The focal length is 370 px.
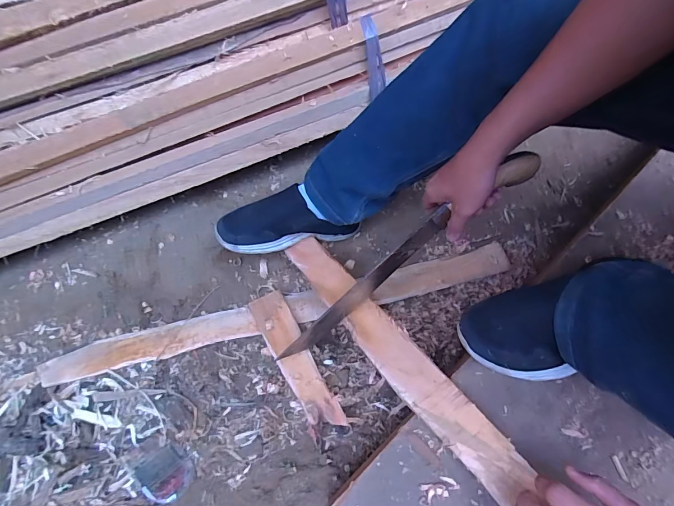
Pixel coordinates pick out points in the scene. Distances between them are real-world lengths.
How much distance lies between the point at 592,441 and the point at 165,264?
2.238 ft

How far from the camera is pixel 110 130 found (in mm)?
517

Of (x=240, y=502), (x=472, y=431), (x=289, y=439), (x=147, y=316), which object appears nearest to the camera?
(x=472, y=431)

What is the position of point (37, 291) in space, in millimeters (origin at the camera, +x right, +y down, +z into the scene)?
(-517, 67, 642)

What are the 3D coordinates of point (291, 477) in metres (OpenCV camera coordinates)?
(-0.066, 0.325, 0.539)

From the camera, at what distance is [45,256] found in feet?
2.116

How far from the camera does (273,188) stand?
0.714 m

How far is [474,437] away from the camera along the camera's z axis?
41.3 cm

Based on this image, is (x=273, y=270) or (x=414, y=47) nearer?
(x=414, y=47)

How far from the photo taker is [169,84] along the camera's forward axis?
1.768 ft

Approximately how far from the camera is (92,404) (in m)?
0.595

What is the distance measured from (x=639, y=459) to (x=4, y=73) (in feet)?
2.976

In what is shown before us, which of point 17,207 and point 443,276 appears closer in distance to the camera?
point 17,207

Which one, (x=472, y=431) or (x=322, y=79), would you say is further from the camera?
(x=322, y=79)

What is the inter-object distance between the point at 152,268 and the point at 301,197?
30.4 centimetres

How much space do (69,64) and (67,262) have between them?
334mm

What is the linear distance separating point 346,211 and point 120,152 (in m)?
0.349

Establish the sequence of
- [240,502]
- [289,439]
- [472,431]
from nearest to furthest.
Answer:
1. [472,431]
2. [240,502]
3. [289,439]

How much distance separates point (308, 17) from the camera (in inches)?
21.52

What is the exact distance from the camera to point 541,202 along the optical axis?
30.40 inches

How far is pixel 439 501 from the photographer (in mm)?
413

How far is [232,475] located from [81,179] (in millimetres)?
500

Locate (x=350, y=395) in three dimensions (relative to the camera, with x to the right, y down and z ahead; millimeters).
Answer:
(23, 242, 633)
